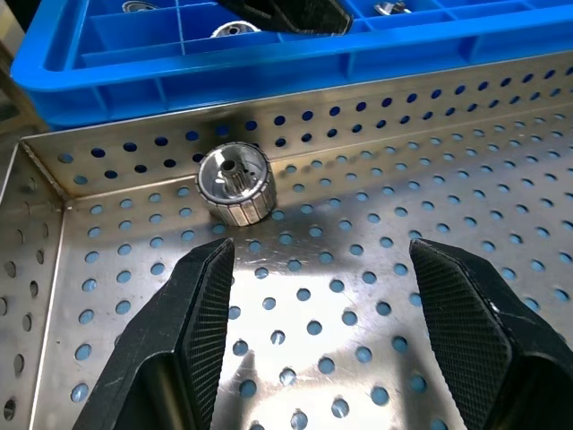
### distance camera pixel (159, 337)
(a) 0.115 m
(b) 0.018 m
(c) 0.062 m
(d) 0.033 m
(c)

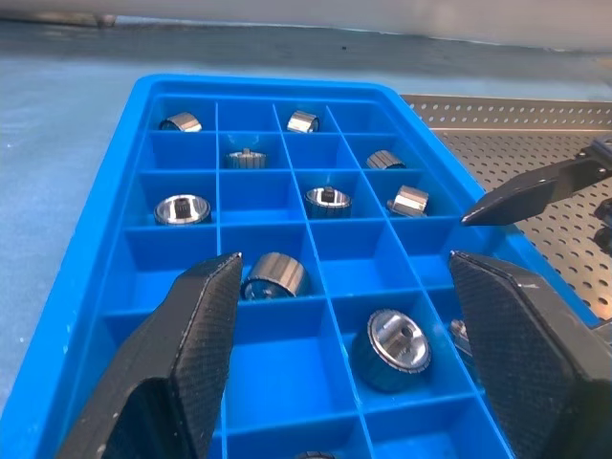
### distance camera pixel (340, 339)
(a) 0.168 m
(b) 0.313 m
(a)

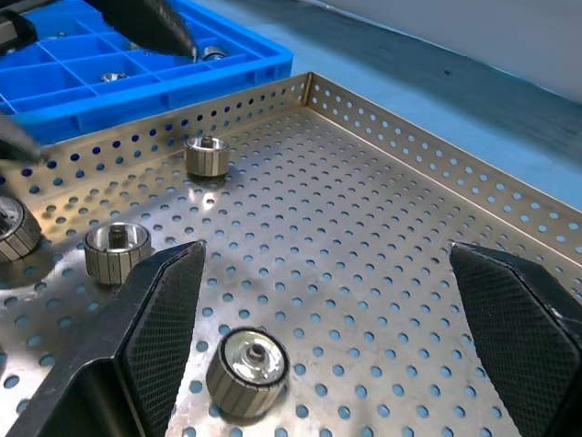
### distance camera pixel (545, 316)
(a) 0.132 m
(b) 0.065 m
(b)

